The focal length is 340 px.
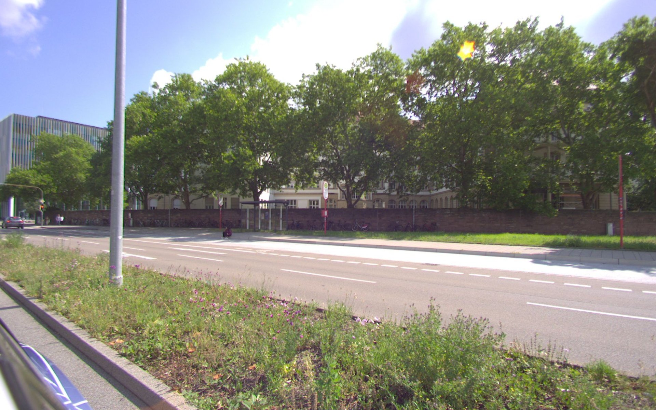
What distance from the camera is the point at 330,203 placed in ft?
222

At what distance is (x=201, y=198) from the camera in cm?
5249

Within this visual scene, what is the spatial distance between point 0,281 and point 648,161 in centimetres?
3633

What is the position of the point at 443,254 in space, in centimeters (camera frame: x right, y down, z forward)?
(496, 203, 1402)

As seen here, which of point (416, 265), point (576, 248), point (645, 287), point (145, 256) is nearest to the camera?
point (645, 287)

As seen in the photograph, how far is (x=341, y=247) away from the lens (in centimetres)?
1796

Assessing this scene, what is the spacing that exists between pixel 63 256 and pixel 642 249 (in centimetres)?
1987

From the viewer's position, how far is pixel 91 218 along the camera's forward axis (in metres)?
51.5

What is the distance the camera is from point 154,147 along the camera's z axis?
115 feet

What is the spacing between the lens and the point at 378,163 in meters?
29.0

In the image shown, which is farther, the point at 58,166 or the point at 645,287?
the point at 58,166

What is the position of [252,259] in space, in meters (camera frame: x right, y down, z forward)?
(-2.56, 1.97, 12.44)

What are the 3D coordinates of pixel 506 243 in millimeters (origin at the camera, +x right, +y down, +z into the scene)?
(8563, 1776, 15918)

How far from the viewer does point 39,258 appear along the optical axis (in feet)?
33.0

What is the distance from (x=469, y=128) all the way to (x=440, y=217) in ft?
28.8

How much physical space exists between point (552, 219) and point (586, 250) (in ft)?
68.7

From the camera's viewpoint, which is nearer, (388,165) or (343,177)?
(388,165)

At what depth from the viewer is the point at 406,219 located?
33426mm

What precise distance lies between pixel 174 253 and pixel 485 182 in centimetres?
3170

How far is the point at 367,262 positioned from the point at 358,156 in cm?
1719

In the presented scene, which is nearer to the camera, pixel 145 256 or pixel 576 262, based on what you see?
pixel 576 262

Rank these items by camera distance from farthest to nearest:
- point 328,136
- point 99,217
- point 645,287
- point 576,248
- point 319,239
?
point 99,217, point 328,136, point 319,239, point 576,248, point 645,287

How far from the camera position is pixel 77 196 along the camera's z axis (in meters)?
64.0
